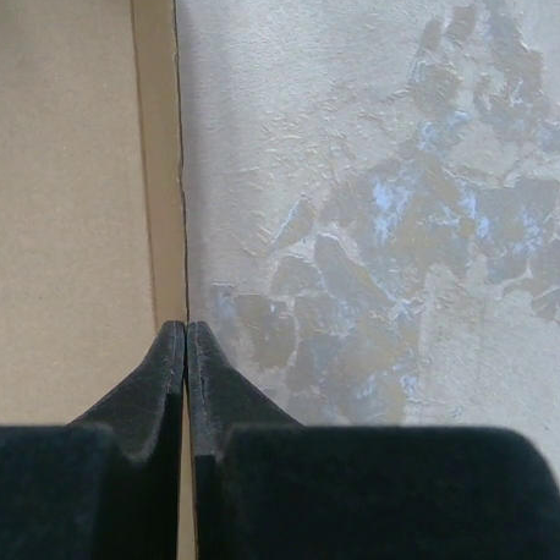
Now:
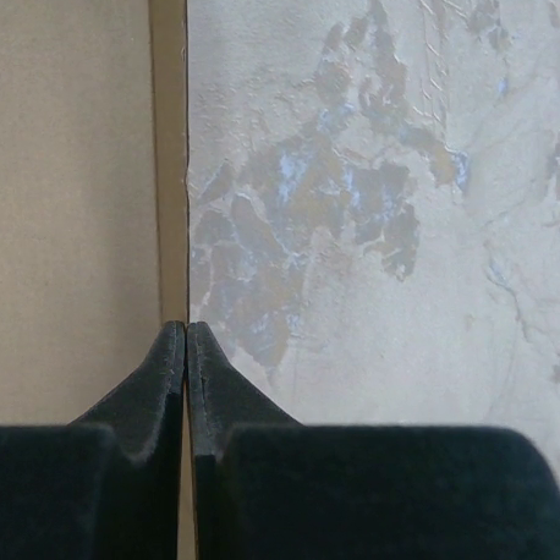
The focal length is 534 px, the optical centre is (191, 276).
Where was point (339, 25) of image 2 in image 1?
[436, 19]
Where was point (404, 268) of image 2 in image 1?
out of view
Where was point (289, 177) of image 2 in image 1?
[387, 209]
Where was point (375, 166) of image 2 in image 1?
[508, 184]
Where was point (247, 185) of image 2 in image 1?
[333, 223]
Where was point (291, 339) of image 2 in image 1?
[409, 406]
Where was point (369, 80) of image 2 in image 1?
[487, 78]
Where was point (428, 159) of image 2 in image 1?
out of view
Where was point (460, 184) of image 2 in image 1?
out of view
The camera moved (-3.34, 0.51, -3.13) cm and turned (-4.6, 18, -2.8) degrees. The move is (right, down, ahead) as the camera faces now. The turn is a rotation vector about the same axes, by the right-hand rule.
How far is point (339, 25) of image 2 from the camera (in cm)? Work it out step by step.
Same point in image 1: (436, 19)
Lens distortion: small
Without the rotation = (436, 19) rotated by (4.6, -18, 2.8) degrees = (271, -2)
Parallax in x = 271 - 339 = -68 px
Pixels from centre = 271 - 191 = 80 px
Depth = (focal length * move right - pixels from centre * move ahead) / parallax = (534 * (-3.34) - 80 * (-3.13)) / (-68) = (-1783.56 - (-250.4)) / (-68) = -1533.16 / (-68) = 22.5 cm
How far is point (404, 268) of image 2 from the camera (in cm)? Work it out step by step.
Same point in image 1: out of view, so can't triangulate
Depth: about 27.0 cm
